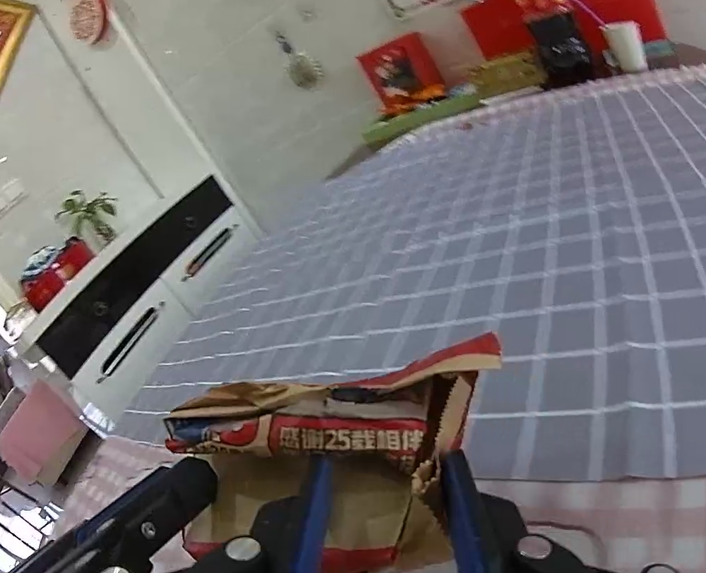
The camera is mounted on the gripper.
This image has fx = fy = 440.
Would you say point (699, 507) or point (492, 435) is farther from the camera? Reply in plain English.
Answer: The farther one is point (492, 435).
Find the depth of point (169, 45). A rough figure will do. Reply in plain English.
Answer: Maybe 1.27 metres.
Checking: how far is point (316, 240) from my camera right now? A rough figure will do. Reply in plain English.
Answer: About 0.56 metres.
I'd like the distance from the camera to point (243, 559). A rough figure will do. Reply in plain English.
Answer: Around 0.07 metres.
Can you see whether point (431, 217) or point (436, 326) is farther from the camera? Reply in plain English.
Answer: It would be point (431, 217).
